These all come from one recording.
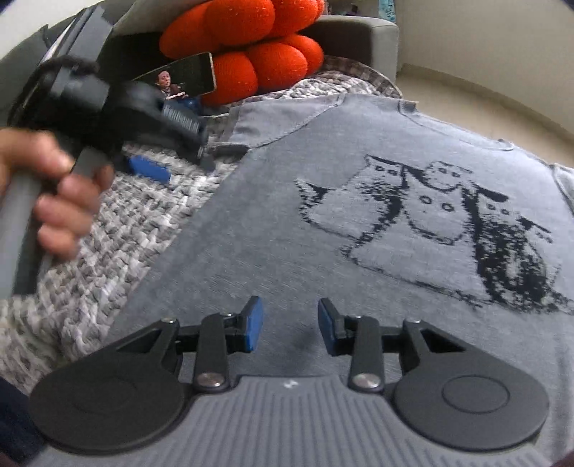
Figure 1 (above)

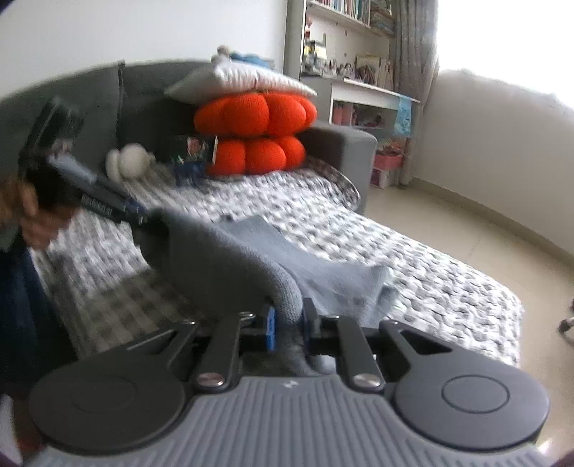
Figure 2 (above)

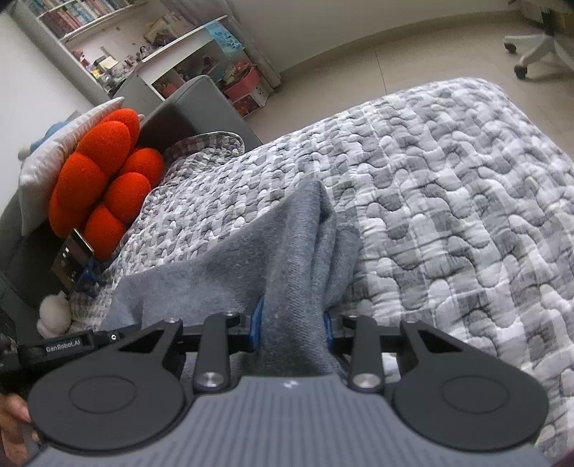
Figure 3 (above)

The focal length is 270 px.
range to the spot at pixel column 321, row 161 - 27 centimeters
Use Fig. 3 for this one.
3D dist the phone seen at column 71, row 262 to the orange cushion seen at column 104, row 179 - 21 centimeters
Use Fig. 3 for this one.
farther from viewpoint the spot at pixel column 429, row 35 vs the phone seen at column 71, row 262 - the spot at pixel column 429, row 35
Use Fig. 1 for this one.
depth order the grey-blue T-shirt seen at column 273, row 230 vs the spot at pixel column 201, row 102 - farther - the spot at pixel column 201, row 102
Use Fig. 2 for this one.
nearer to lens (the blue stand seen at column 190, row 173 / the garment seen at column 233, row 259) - the garment
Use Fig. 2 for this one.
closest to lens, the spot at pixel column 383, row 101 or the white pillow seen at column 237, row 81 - the white pillow seen at column 237, row 81
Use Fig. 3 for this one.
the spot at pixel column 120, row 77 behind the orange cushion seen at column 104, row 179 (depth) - 54 centimeters
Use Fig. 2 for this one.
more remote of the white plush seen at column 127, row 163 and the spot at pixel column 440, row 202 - the spot at pixel column 440, row 202
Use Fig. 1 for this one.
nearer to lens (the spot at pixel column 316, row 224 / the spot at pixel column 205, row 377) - the spot at pixel column 205, row 377
